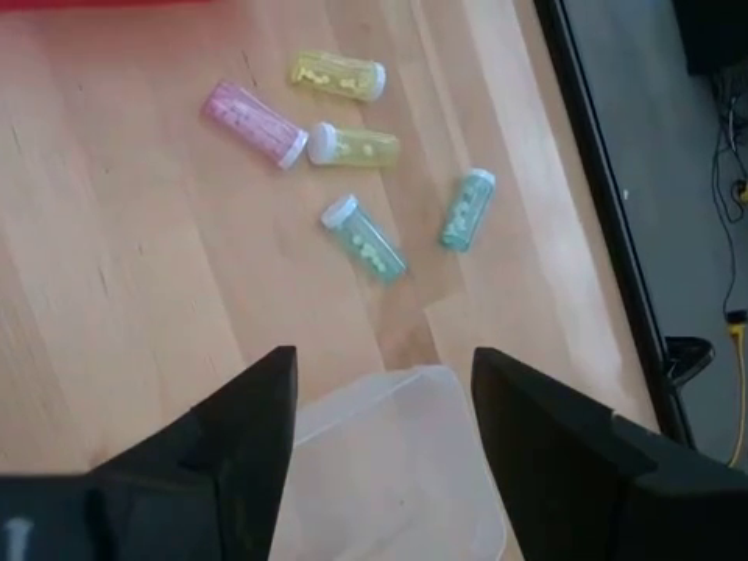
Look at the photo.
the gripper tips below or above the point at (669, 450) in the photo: Above
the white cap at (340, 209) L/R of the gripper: Left
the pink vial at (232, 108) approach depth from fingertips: 218 mm
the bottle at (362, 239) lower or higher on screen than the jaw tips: Higher
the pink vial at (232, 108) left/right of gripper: Left
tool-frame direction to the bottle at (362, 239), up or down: Down
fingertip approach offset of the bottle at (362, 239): 223 mm
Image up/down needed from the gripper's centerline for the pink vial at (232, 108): Up
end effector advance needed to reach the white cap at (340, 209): 220 mm
